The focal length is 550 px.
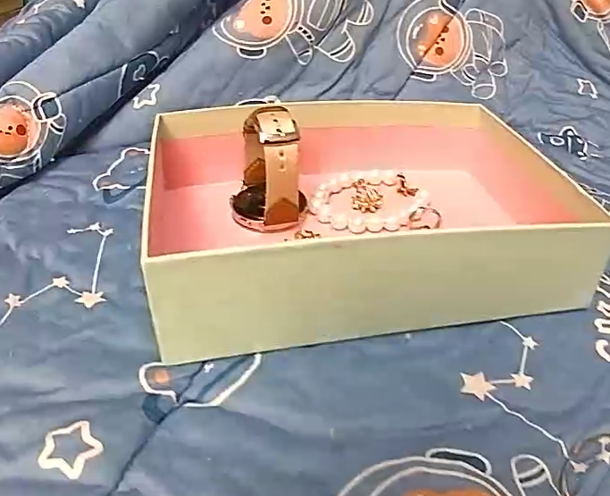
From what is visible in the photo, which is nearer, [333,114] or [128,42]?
[333,114]

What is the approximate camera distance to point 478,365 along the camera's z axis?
0.671 ft

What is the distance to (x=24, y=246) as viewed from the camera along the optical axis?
0.26 metres

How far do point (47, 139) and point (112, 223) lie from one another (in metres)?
0.09

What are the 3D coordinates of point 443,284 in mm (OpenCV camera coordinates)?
(54, 14, 211)

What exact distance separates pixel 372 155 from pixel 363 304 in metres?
0.15

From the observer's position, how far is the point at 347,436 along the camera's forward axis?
174 millimetres

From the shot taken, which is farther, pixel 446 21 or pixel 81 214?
pixel 446 21

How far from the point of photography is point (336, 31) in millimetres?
396

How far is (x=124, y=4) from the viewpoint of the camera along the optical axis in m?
0.35

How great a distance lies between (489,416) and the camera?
0.600 ft

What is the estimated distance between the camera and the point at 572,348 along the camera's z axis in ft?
0.70

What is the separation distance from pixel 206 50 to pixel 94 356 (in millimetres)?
251

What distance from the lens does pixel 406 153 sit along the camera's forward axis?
13.51 inches

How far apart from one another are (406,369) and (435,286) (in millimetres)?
35

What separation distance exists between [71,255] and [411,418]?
179 mm

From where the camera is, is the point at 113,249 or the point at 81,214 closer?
the point at 113,249

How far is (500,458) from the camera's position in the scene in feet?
0.55

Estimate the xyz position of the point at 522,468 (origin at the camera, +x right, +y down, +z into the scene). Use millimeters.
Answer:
(73, 73, 163)

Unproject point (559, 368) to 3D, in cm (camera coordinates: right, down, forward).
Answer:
(10.5, 4.7, 20.5)

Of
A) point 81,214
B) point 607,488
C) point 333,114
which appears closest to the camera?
point 607,488

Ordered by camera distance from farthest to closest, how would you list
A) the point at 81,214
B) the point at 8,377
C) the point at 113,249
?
the point at 81,214, the point at 113,249, the point at 8,377

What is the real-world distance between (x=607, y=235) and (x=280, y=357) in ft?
0.49
